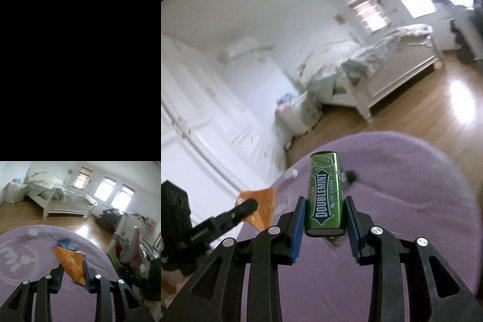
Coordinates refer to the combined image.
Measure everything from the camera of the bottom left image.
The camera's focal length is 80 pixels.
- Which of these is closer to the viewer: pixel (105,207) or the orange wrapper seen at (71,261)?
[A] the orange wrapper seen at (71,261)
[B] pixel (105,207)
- [A] the orange wrapper seen at (71,261)
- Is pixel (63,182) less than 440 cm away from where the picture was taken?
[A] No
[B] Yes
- [B] Yes
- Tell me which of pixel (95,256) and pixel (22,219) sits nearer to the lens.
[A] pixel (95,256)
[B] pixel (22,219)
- [A] pixel (95,256)
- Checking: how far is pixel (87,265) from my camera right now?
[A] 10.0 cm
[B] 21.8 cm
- [A] 10.0 cm
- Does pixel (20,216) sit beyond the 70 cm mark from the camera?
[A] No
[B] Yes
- [B] Yes
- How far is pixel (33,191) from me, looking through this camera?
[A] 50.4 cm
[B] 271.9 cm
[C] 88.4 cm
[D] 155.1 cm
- [D] 155.1 cm
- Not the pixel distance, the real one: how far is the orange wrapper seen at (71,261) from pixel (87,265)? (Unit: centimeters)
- 2.3 cm
